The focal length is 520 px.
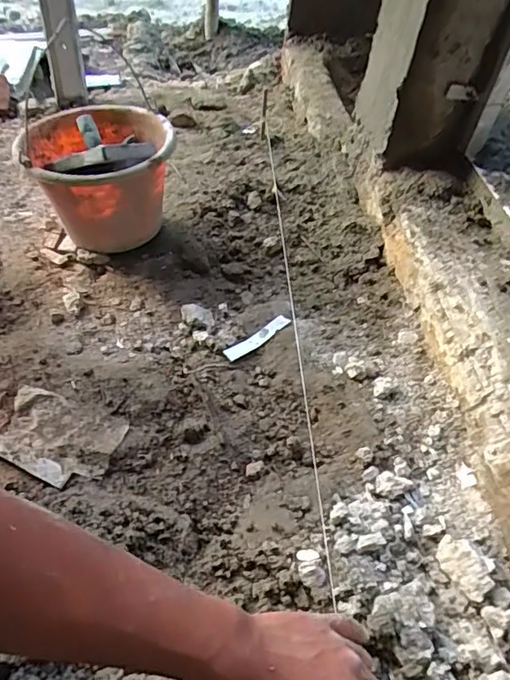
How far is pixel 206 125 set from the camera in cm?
125.4

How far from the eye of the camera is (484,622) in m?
0.529

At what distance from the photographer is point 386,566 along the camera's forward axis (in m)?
0.566

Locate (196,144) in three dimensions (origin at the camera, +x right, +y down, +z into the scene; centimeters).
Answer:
(-13.4, -44.6, 118.7)

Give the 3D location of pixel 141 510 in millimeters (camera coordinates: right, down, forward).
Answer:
(-126, 190, 581)

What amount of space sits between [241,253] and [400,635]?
2.057ft

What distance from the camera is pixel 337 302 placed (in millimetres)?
856

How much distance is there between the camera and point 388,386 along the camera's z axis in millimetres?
725

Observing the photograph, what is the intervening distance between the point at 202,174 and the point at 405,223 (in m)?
0.453

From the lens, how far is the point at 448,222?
825 mm

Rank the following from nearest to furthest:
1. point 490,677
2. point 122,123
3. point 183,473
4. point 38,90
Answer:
point 490,677
point 183,473
point 122,123
point 38,90

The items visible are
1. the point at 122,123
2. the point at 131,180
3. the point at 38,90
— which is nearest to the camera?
the point at 131,180

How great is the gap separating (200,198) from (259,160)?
0.664 feet

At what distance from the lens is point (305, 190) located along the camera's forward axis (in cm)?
104.4

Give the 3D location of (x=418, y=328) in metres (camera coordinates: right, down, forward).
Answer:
(0.247, -0.018, 0.786)

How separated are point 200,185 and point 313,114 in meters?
0.434

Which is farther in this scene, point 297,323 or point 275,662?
point 297,323

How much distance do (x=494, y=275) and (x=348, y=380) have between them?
0.259m

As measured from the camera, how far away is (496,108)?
2.744 ft

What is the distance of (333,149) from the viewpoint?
1.110 m

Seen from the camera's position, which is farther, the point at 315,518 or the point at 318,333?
the point at 318,333

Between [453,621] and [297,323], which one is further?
[297,323]

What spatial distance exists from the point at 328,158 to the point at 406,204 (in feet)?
0.941
